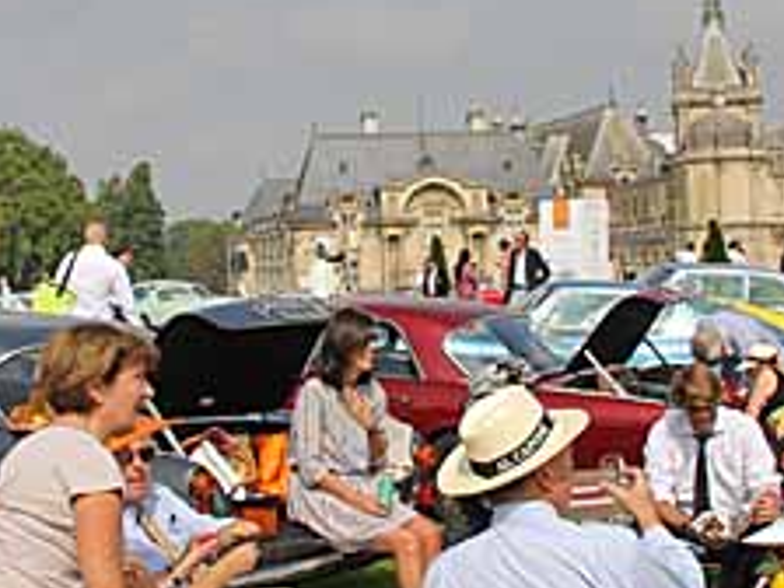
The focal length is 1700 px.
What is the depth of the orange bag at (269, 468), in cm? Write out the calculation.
Opposite edges: (271, 431), (268, 499)
Physical size ~ 37.0 cm
Size in pixels = sqrt((271 - 268)**2 + (499 - 431)**2) = 68 px
Distance = focal length * physical size / size in pixels = 1700 * 37.0 / 68 = 925.0 cm
